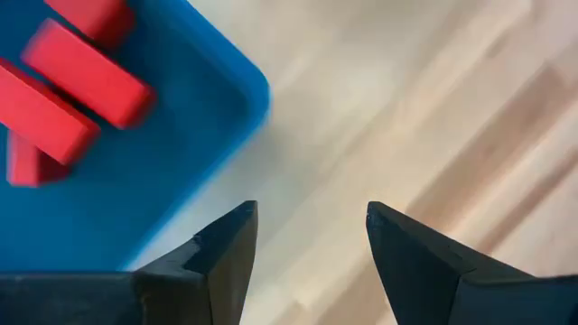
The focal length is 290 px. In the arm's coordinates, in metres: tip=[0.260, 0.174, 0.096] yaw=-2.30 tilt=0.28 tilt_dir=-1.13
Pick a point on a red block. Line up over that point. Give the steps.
Red block: pixel (63, 58)
Going straight down, the gripper lands at: (289, 177)
Error right in the picture ≈ -0.128 m
Error up in the picture ≈ 0.074 m
Picture right, in the arm's axes = (cos(yaw), sin(yaw)) = (cos(-2.30), sin(-2.30)) = (-0.666, -0.746)
Picture up, in the arm's axes = (-sin(yaw), cos(yaw)) = (0.746, -0.666)
Move = error right × picture right + error up × picture up = -0.128 × (-0.666, -0.746) + 0.074 × (0.746, -0.666) = (0.140, 0.046) m
New position = tip + move = (0.260, 0.174) + (0.140, 0.046) = (0.400, 0.220) m
Distance to move = √(0.140² + 0.046²) = 0.147 m
Lined up to begin with (within 0.02 m)? 0.147 ≥ 0.02, so no
